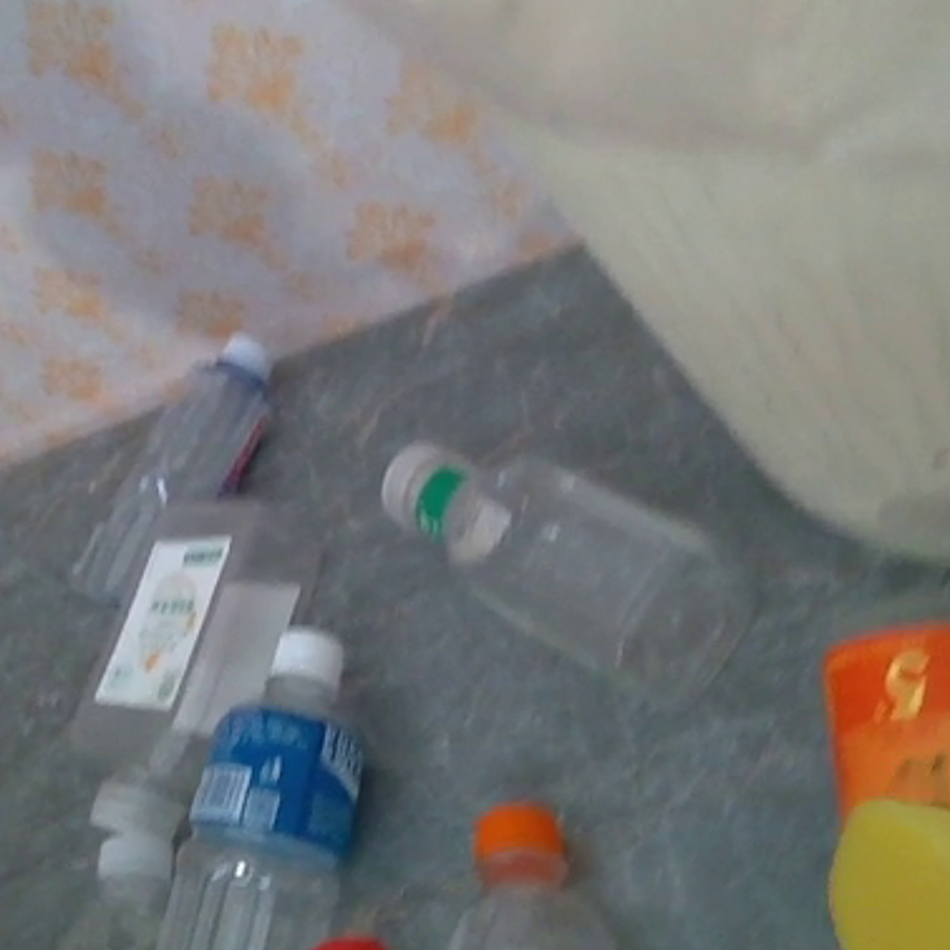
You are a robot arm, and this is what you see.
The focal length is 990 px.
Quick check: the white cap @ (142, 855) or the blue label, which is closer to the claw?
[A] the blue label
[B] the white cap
A

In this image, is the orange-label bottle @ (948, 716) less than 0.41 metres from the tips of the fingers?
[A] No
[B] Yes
B

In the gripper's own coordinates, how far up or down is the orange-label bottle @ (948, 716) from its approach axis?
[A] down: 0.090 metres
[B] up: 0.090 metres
A

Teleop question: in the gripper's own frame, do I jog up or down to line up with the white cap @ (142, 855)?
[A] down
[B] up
A

